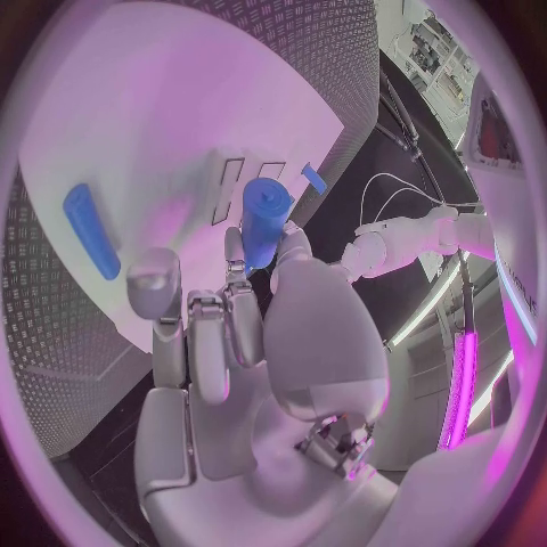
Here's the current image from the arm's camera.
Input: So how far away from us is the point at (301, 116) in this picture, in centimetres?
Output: 12.9 centimetres
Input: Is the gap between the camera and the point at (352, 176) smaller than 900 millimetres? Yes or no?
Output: yes
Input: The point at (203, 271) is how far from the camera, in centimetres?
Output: 20.4 centimetres
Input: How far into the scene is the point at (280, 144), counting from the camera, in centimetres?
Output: 14.0 centimetres
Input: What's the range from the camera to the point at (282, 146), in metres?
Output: 0.144 metres
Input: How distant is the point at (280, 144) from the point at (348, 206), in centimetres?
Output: 68.5 centimetres
